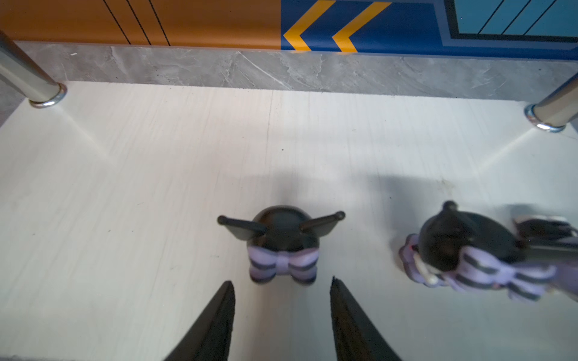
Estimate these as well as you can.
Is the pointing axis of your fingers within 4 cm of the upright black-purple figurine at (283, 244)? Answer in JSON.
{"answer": true}
